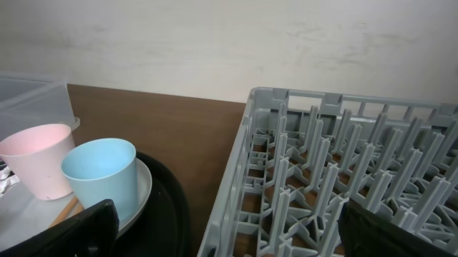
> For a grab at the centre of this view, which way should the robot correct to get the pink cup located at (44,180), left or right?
Left.
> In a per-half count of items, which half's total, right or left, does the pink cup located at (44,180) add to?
Left.
